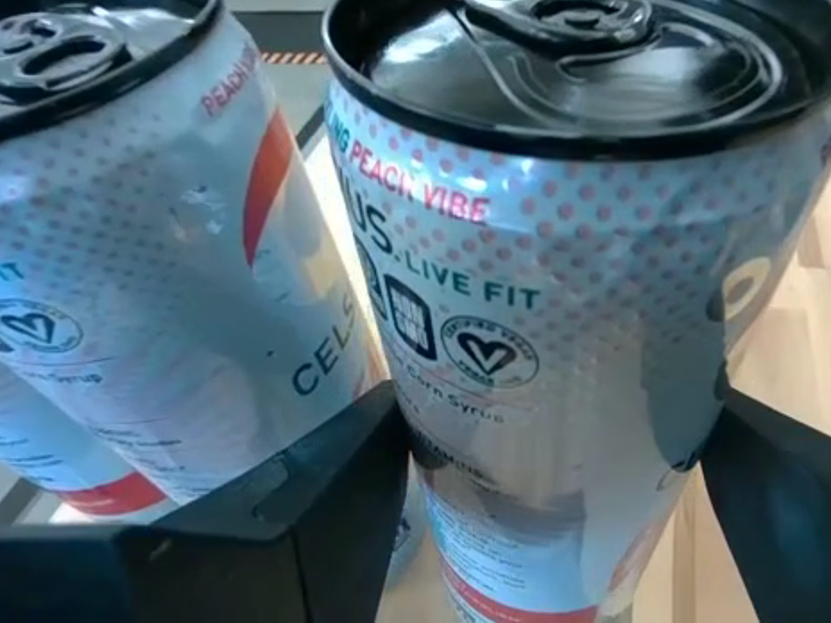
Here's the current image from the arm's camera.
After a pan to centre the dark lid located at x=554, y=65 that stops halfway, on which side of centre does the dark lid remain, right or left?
Right.
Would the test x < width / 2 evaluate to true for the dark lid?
No.
